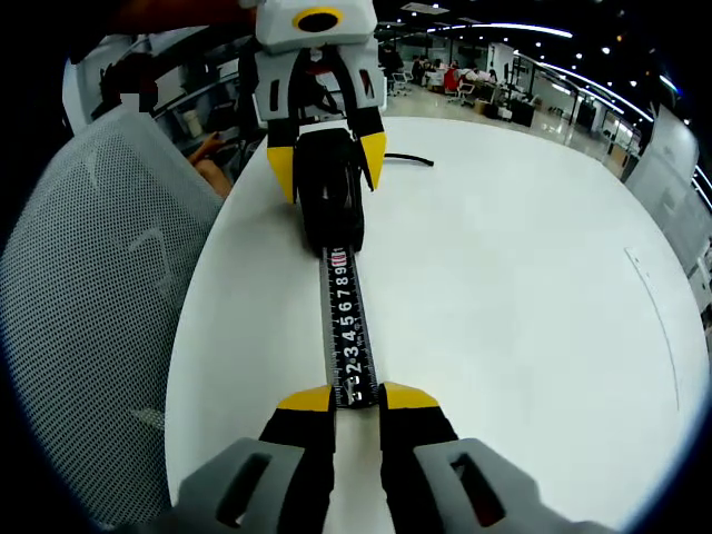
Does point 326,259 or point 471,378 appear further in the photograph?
point 326,259

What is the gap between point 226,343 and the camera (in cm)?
14.5

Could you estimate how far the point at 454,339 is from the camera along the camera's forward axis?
14.1 centimetres

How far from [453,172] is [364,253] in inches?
7.40

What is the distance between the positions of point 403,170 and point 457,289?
7.21 inches

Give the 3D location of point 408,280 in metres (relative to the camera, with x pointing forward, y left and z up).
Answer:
(0.172, -0.037, -0.004)

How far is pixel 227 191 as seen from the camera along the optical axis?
78.2 centimetres

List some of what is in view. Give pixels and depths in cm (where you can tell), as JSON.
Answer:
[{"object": "case", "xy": [330, 195], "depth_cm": 15.3}, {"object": "thin black cable", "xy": [409, 157]}]

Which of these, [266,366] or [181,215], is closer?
[266,366]

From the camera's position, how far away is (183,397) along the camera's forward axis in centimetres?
11.7

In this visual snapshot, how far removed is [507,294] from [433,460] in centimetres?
15.1

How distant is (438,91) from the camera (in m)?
3.81

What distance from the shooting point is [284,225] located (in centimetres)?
21.8

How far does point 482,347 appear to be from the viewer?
5.35 inches

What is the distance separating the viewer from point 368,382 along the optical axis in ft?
0.37

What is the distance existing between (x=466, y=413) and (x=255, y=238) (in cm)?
22.5

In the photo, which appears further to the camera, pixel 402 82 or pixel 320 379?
pixel 402 82

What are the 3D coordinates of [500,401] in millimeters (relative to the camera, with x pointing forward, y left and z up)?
(112, -88, -78)
